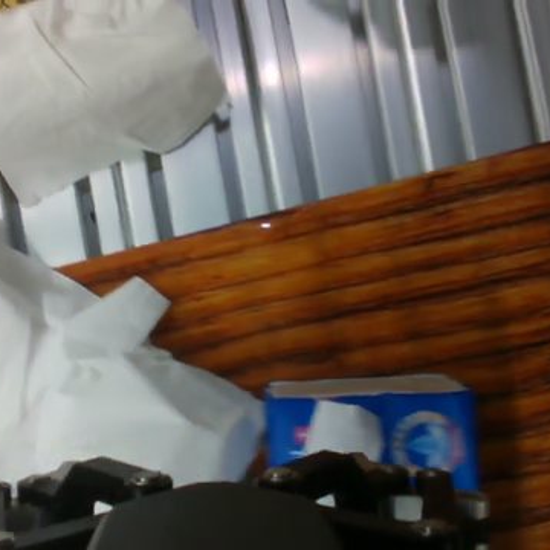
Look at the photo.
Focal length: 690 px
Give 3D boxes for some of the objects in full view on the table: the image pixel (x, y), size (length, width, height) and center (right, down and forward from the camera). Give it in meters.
- blue tissue pack: [427, 420]; [0.094, 0.046, 0.049]; [0.043, 0.073, 0.340] m

